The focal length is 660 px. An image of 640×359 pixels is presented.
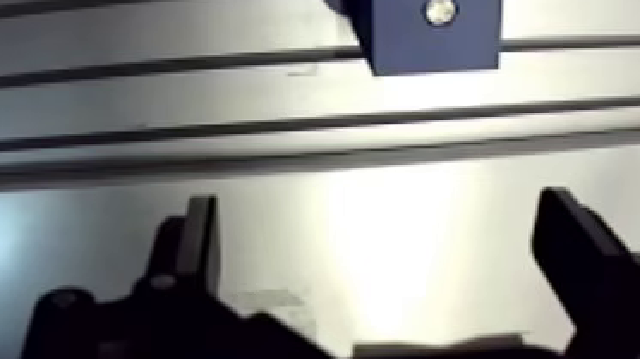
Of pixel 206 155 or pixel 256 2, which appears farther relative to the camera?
pixel 206 155

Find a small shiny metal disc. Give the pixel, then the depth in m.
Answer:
(440,11), 0.343 m

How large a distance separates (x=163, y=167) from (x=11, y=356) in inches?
9.79

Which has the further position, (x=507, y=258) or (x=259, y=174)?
(x=507, y=258)

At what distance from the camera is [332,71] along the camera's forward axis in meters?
0.433

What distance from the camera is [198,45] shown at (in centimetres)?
41.4

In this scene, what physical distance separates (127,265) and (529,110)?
32.3 cm

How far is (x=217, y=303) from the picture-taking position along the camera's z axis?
0.120 metres

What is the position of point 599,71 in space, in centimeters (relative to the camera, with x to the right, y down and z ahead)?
(20.8, -7.6, 45.2)

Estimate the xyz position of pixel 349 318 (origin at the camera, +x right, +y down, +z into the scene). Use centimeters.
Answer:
(2.5, 11.4, 53.4)

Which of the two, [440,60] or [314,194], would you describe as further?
[314,194]

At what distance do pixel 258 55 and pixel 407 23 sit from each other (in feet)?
0.389

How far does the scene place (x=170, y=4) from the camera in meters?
0.396

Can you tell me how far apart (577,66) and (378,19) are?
0.188 meters

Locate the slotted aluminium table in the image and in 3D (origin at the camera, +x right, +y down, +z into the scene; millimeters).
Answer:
(55, 60), at (-175, -78, 407)

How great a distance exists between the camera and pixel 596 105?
0.470 m

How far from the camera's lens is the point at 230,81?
0.430 meters

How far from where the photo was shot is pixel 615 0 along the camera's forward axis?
423 millimetres

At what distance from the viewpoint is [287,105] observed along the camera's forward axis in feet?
1.451
